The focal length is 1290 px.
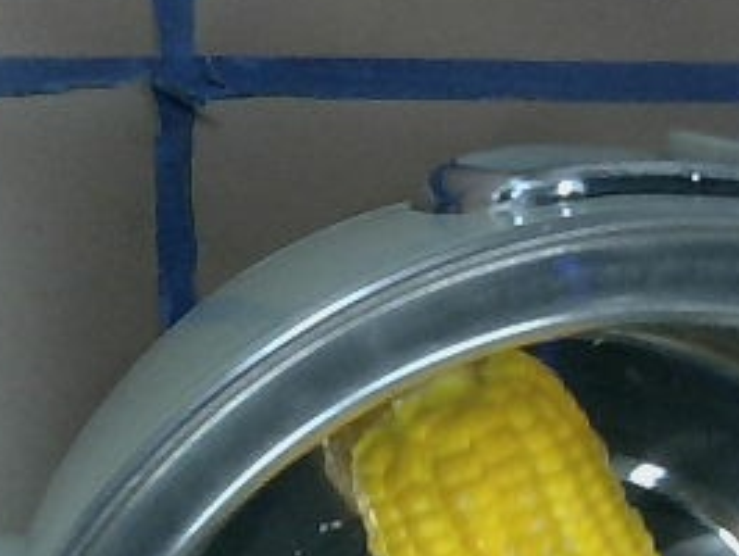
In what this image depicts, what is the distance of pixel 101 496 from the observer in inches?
7.62

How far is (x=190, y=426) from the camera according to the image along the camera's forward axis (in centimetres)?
19.2

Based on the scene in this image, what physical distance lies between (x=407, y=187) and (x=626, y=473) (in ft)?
0.291

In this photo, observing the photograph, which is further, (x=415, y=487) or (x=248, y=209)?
(x=248, y=209)

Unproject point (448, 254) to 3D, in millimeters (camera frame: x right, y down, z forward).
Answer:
(12, -3, 196)

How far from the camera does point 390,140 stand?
0.323 m

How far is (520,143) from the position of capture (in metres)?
0.327

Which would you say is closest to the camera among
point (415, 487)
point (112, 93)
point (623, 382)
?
point (415, 487)

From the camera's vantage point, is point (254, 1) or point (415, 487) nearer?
point (415, 487)

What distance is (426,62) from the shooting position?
0.323 meters

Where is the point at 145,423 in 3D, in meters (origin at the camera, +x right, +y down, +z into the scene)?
(-0.035, 0.023, 0.198)

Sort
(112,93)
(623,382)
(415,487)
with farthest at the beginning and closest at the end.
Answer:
1. (112,93)
2. (623,382)
3. (415,487)

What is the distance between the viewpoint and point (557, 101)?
12.88 inches

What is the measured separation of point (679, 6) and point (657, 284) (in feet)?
0.491

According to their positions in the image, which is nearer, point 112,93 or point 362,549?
point 362,549

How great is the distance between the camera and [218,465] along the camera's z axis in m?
0.195

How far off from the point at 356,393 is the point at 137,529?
0.129 ft

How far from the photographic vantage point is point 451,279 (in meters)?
0.195

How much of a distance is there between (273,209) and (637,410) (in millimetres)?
101

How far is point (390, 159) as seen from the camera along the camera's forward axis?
323mm

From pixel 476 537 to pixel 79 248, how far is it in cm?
13.6

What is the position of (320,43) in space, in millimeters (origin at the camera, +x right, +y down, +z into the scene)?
(-12, -57, 321)

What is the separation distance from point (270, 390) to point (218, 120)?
0.455 ft
